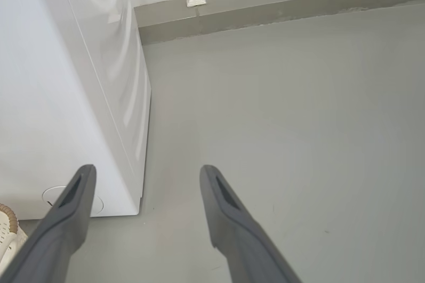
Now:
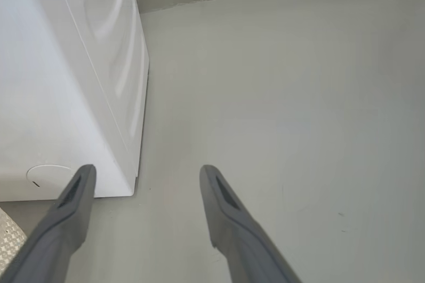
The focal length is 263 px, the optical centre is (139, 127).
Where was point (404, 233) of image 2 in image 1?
[384, 247]
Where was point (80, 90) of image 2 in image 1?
[97, 121]
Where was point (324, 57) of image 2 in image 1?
[311, 87]
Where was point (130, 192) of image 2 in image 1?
[135, 211]
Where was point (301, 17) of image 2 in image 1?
[290, 50]
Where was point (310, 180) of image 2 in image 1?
[299, 200]
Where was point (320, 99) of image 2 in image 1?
[307, 126]
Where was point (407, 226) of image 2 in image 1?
[387, 241]
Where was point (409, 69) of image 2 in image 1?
[388, 97]
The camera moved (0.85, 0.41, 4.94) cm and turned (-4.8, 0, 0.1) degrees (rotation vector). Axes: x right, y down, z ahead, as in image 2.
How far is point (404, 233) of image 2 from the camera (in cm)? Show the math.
Match in image 1: (384, 247)
Lens distortion: too large to triangulate
Depth by eye ≈ 31.9 cm
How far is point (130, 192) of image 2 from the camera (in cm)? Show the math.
Match in image 1: (135, 211)
Lens distortion: small
With the camera's turn undone = (135, 211) rotated by (4.8, 0, -0.1) degrees = (135, 187)
Parallax in x = 135 - 130 = 5 px, too small to triangulate
Depth by eye ≈ 42.3 cm
